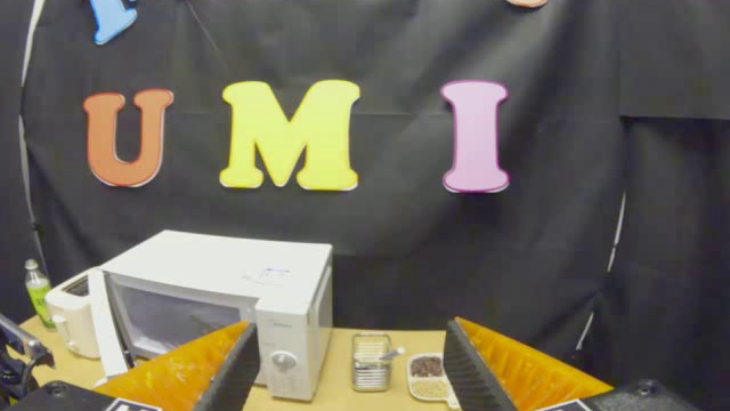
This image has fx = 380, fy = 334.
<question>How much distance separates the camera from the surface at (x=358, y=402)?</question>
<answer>57.5 cm.</answer>
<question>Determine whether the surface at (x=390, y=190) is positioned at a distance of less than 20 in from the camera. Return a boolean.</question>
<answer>False</answer>
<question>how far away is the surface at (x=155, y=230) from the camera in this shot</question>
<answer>89.9 cm.</answer>
